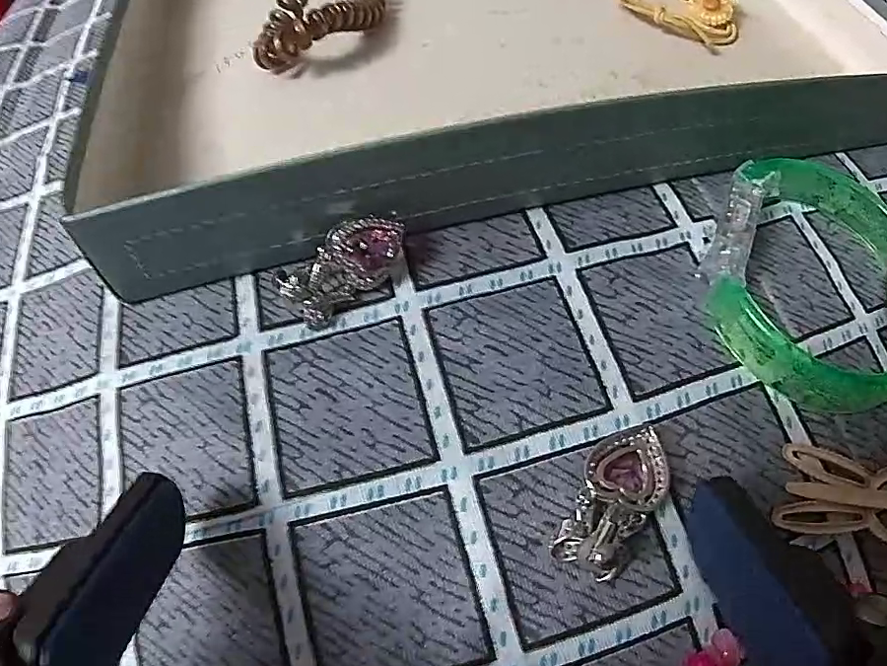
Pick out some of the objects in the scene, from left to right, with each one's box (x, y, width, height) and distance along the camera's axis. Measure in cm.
silver hair clip: [275, 216, 130, 111]; 14.1 cm
silver hair clip: [550, 427, 120, 156]; 11.6 cm

